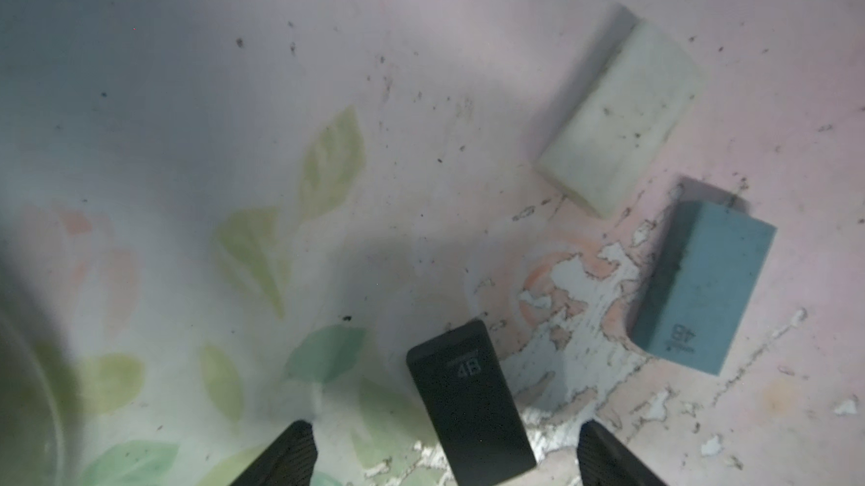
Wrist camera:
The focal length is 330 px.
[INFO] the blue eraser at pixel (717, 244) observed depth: 9.2 centimetres
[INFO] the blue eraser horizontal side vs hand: right
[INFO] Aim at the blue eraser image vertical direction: up
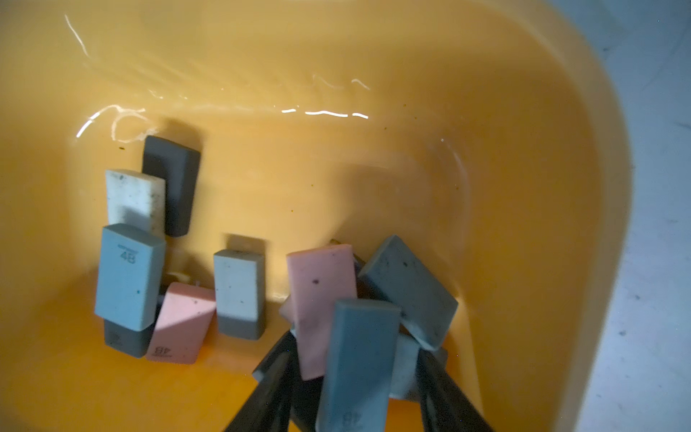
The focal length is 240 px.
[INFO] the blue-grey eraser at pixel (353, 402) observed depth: 8.4 centimetres
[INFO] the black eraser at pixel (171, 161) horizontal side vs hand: left
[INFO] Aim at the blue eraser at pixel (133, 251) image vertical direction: up
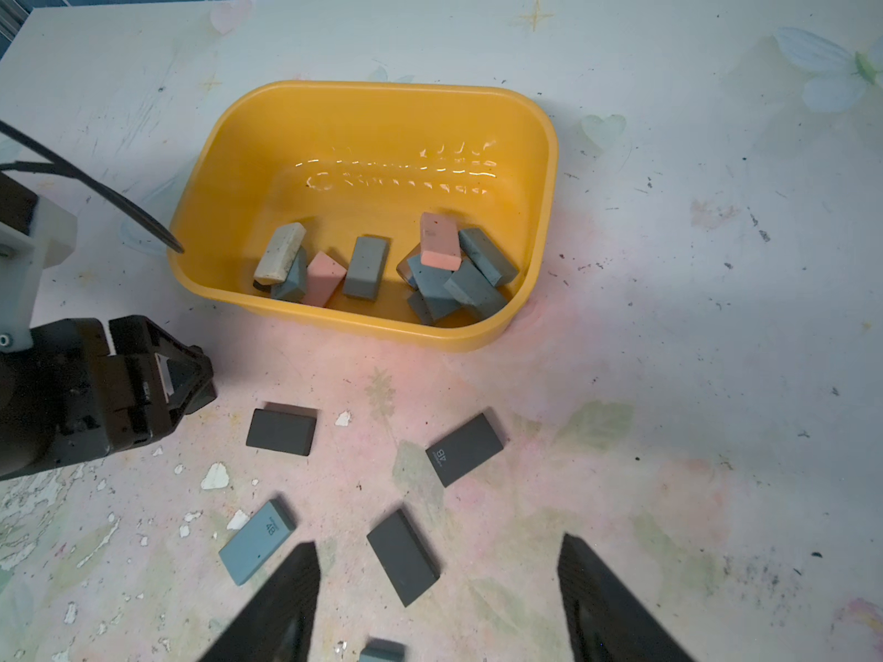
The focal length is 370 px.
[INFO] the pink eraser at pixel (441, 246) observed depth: 23.9 centimetres
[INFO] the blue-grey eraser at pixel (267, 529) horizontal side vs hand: left
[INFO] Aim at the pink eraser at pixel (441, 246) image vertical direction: up
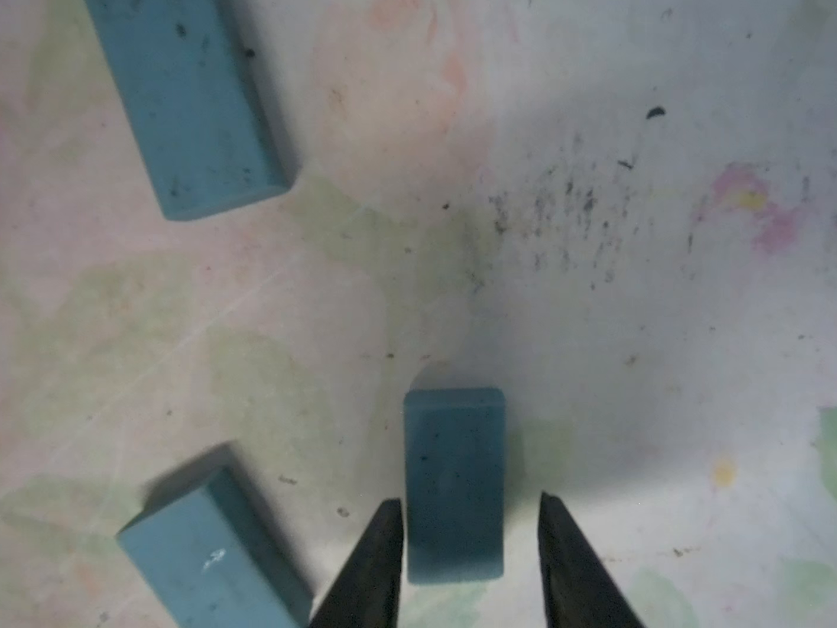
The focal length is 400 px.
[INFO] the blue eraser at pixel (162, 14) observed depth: 8.0 centimetres
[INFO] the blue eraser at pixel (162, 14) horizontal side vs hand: left
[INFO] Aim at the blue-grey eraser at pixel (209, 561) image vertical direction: down
